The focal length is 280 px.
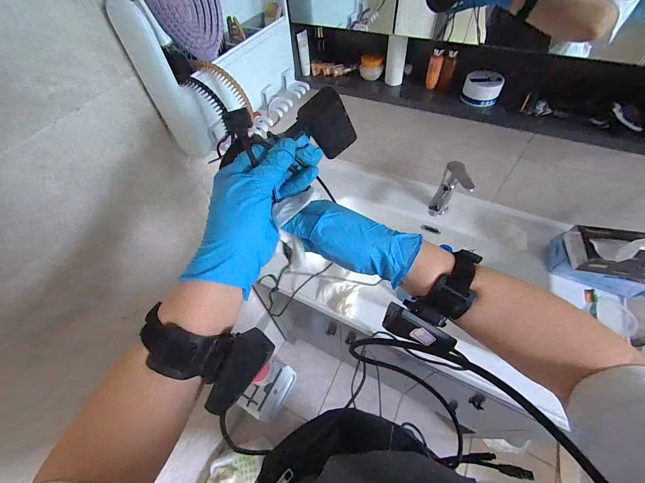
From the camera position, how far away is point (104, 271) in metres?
0.47

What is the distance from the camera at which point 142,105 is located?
0.42 meters

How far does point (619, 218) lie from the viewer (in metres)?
0.70

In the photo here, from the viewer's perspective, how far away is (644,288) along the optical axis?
60.1 cm

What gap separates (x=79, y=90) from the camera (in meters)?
0.35

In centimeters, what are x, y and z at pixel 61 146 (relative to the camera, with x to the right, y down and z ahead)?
(-33.5, -12.2, 35.6)

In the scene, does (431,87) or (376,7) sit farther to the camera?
(376,7)

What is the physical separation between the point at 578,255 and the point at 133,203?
0.90 m

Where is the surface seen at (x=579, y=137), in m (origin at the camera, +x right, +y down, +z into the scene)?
(0.474, -0.193, 0.512)

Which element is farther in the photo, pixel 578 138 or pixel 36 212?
pixel 578 138

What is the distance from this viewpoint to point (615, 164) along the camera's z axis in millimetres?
611

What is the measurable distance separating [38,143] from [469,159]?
2.841 feet

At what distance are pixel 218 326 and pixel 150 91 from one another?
0.39 meters

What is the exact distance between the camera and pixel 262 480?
0.42m

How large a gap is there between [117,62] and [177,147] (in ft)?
0.47

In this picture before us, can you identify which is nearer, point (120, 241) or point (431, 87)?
point (120, 241)

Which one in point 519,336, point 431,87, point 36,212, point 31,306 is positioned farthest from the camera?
point 431,87

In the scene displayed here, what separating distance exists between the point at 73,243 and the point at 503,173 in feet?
3.06

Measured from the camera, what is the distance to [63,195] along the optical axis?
380mm

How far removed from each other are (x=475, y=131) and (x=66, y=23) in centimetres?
78.3

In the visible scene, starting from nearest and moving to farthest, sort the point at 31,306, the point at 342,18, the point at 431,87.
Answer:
the point at 31,306
the point at 431,87
the point at 342,18

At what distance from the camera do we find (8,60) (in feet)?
0.96

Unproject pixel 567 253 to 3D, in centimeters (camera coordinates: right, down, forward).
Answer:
(57.5, 2.8, 65.0)
